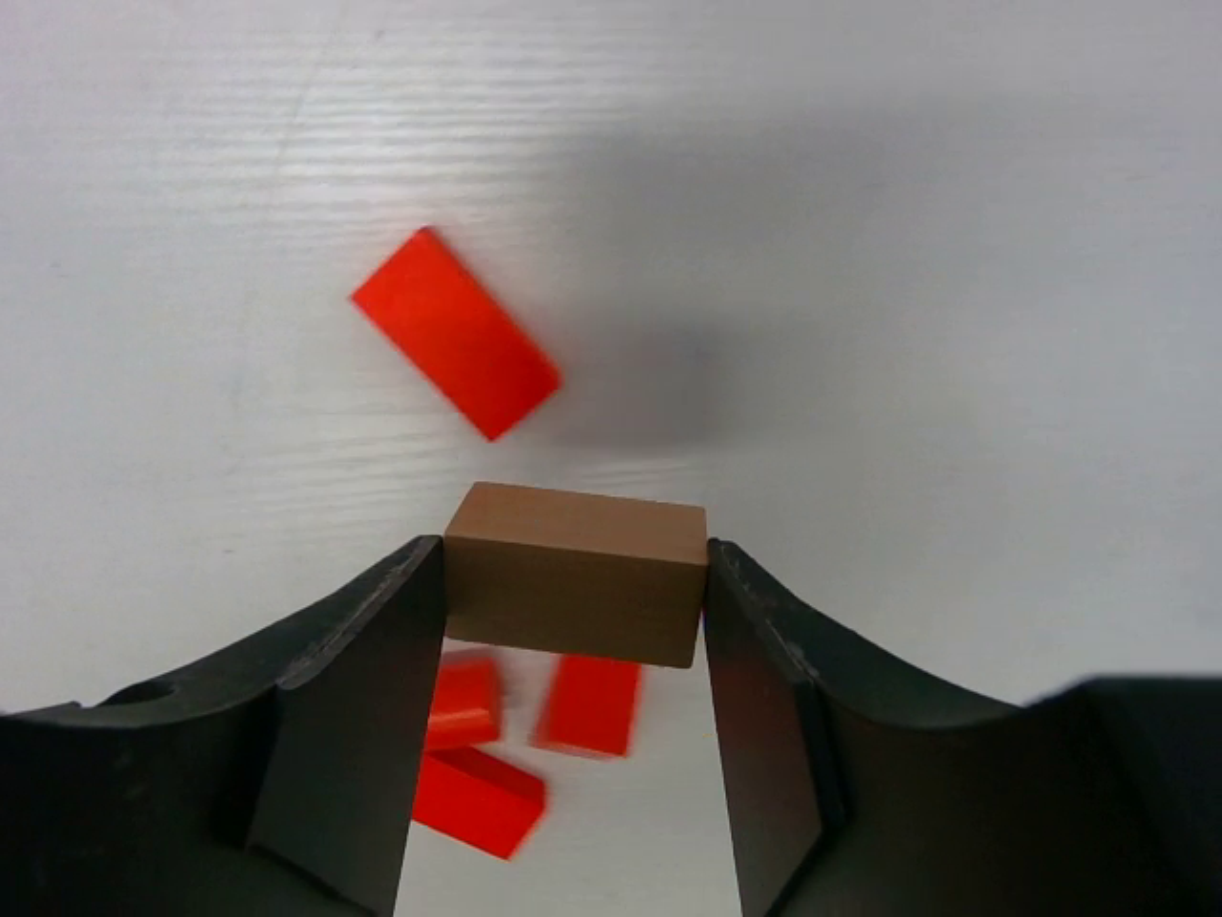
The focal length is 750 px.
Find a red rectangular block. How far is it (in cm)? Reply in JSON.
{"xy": [592, 698], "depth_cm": 21.7}
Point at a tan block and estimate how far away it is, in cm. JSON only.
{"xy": [558, 572], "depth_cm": 13.7}
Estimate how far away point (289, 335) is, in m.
0.190
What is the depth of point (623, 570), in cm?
13.6
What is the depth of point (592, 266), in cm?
18.8
